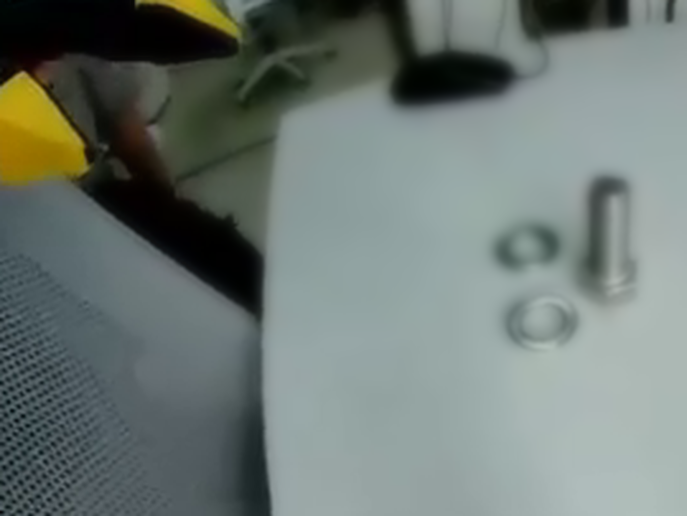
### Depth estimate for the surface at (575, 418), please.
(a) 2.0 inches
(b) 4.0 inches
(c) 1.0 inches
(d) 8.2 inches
(d) 8.2 inches

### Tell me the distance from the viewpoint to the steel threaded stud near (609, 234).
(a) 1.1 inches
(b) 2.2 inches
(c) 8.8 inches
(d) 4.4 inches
(c) 8.8 inches

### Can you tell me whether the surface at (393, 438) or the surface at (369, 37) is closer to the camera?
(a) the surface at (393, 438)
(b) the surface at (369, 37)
(a) the surface at (393, 438)

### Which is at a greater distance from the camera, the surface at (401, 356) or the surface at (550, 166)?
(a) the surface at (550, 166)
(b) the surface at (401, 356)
(a) the surface at (550, 166)

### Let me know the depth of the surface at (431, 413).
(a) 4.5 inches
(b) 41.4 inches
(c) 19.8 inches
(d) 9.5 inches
(d) 9.5 inches

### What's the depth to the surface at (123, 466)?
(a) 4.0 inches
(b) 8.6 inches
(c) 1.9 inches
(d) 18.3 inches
(b) 8.6 inches

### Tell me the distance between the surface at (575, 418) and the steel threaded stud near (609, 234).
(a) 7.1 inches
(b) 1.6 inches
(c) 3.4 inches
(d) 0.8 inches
(c) 3.4 inches

